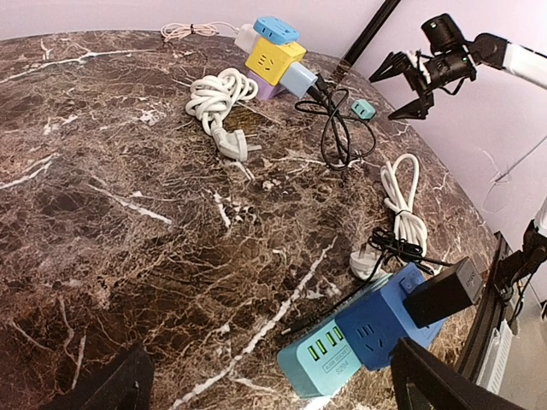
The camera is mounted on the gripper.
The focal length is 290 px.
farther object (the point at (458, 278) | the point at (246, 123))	The point at (246, 123)
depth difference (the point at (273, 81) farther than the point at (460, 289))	259 mm
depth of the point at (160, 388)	167 mm
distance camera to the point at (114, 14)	393 mm
